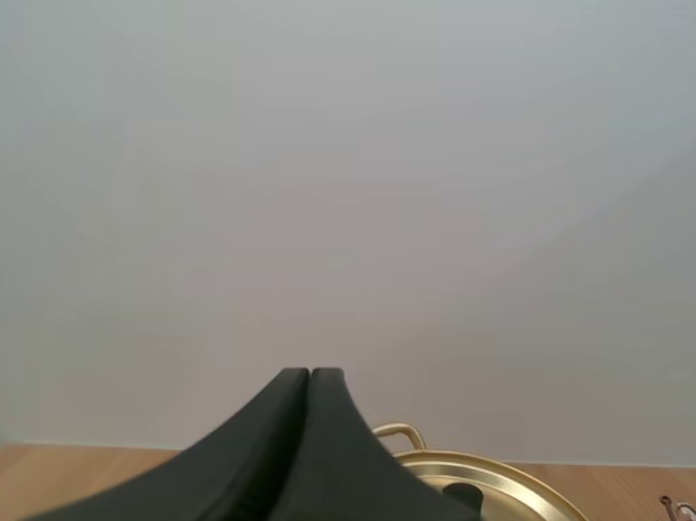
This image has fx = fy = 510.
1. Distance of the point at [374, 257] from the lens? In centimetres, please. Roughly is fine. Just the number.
47
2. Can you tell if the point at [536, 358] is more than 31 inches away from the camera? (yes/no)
No
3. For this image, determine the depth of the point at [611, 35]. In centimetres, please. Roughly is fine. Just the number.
42
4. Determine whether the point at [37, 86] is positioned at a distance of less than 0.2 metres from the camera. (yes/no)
No
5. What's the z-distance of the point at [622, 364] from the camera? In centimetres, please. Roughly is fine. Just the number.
49
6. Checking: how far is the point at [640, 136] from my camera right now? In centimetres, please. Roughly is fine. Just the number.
44
